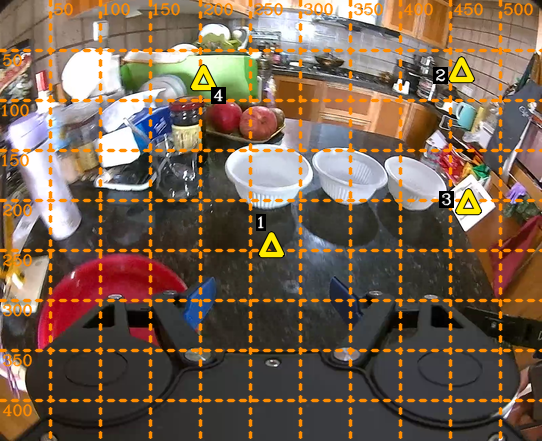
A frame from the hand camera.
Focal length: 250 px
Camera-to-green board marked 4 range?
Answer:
22.0in
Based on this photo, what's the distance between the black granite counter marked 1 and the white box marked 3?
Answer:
58.8in
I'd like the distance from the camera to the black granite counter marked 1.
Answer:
12.5in
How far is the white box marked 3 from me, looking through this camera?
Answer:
47.6in
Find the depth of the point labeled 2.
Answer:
64.6in
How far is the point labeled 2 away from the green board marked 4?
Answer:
100.9in
